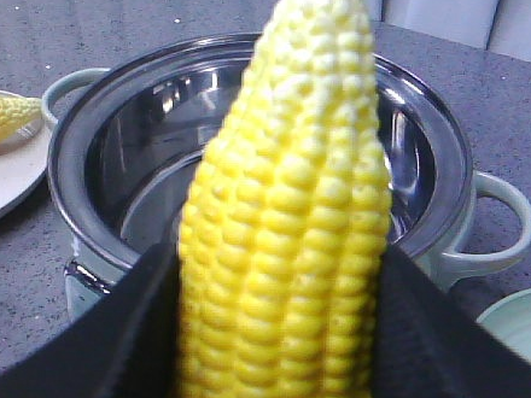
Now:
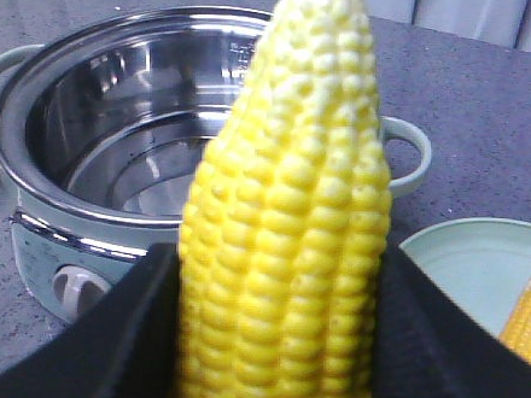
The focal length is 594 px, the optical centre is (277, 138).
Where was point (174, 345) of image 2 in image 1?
on the gripper
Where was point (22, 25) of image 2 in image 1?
[80, 35]
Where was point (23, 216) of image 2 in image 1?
[78, 267]
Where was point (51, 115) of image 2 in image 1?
[110, 143]
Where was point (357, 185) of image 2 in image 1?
moved
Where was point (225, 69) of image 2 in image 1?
hidden
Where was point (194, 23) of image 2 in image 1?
hidden
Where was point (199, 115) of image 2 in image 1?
hidden
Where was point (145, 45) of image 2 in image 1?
[212, 71]
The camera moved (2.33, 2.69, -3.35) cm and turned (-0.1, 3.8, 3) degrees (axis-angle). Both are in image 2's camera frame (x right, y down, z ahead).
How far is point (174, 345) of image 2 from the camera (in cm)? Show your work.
In image 1: it moves with the camera, so can't triangulate
Depth ≈ 10.6 cm
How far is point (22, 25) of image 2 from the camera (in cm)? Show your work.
In image 1: (80, 35)
Lens distortion: small
Without the rotation = (80, 35) rotated by (0.1, -3.8, -3) degrees = (30, 43)
Shift in y = 43 − 25 = 18 px
Pixels from centre = 43 − 138 = -95 px
Depth = (focal length × move down − pixels from centre × move ahead) / shift = (594 × 2.69 − (-95) × (-3.35)) / 18 = (1597.86 − 318.25) / 18 = 1279.61 / 18 = 71.1 cm
